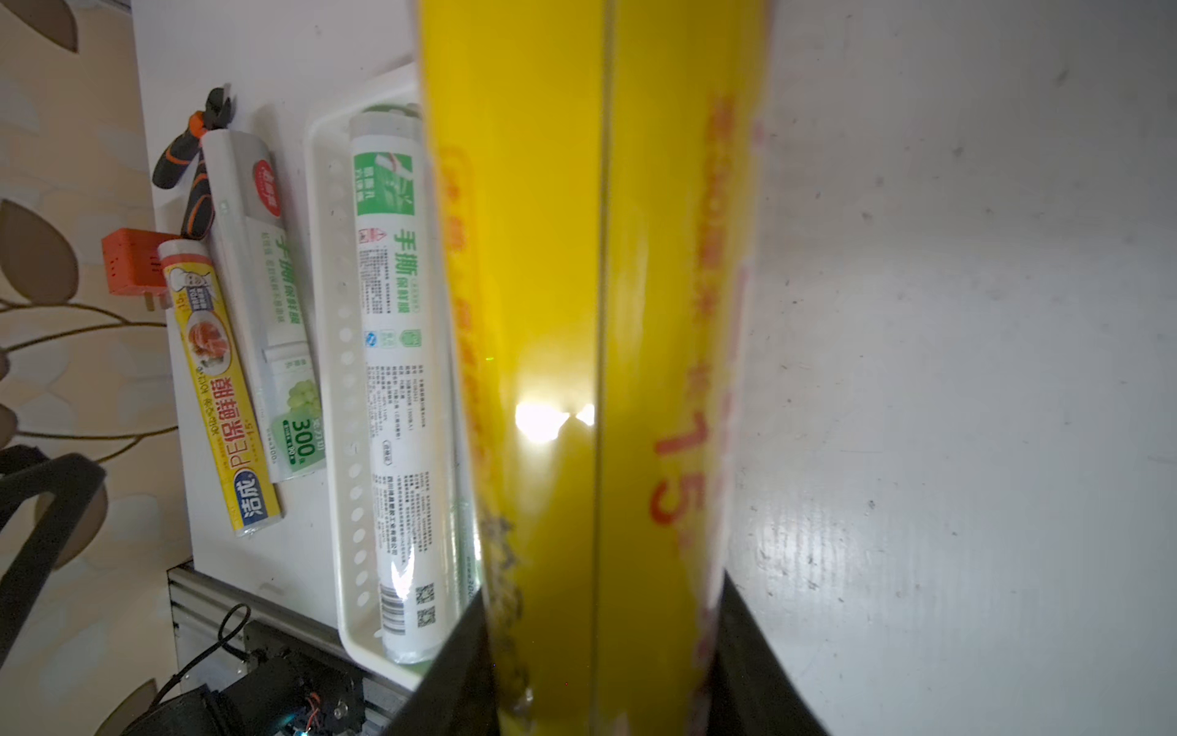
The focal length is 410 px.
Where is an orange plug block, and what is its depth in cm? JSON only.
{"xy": [129, 246], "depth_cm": 44.7}
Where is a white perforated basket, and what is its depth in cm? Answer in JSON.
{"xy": [394, 88], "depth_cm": 22.7}
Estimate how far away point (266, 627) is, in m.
0.47
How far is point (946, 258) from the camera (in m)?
0.19
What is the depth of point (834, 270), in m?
0.21
